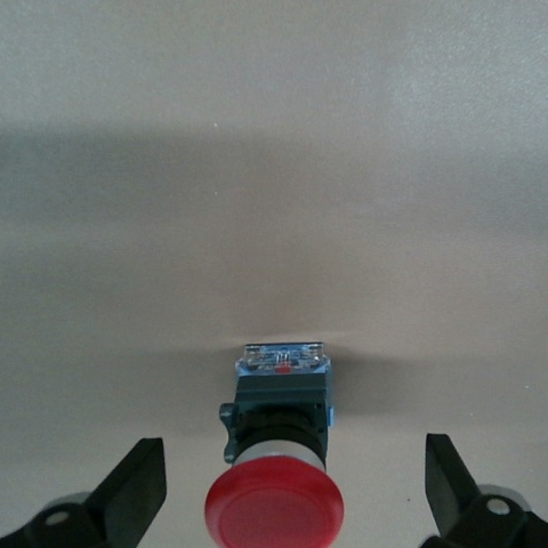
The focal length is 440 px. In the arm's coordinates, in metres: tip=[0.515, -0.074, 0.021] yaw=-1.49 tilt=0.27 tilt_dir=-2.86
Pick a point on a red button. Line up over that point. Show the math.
Red button: at (275, 502)
Where the gripper would land: (297, 394)
Gap right in the image: about -0.005 m
Gap up in the image: about 0.018 m, after correcting for the viewing angle (in raw pixels, the point is below the landing spot)
Image right, in the arm's axes = (cos(yaw), sin(yaw)) = (cos(-1.49), sin(-1.49)) = (0.081, -0.997)
Image up, in the arm's axes = (-sin(yaw), cos(yaw)) = (0.997, 0.081)
Move = gap right * image right + gap up * image up = -0.005 * (0.081, -0.997) + 0.018 * (0.997, 0.081) = (0.018, 0.006) m
Target = tip + move = (0.515, -0.074) + (0.018, 0.006) = (0.533, -0.068) m
Distance to move = sqrt(0.018^2 + 0.006^2) = 0.019 m
Lined up already (within 0.02 m)? 0.019 < 0.02, so yes
